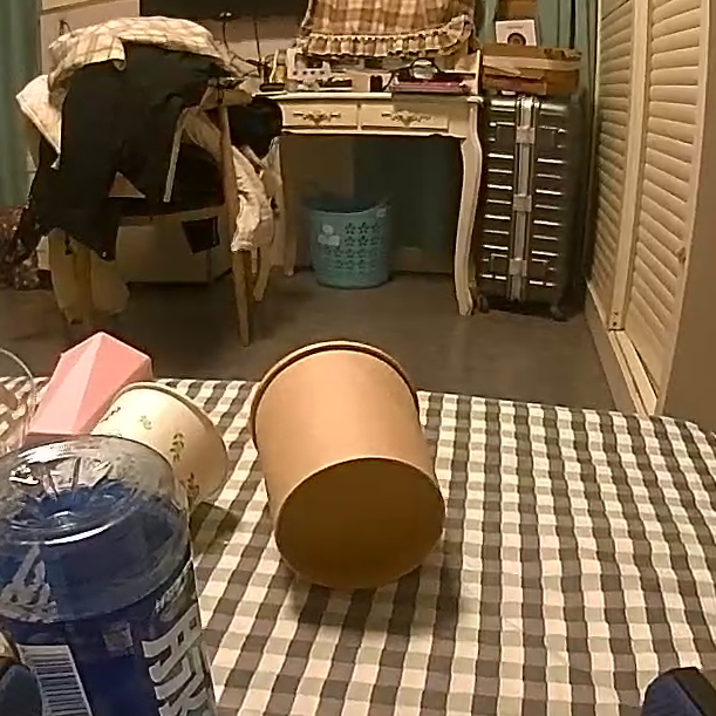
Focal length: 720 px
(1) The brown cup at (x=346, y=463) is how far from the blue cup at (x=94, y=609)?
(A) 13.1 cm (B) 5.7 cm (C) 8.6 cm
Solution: A
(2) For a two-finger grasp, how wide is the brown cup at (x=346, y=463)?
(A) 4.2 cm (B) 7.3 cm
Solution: B
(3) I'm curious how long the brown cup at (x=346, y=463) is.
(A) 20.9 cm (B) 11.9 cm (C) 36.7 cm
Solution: B
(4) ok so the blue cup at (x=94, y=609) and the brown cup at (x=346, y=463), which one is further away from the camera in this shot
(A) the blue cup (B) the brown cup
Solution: B
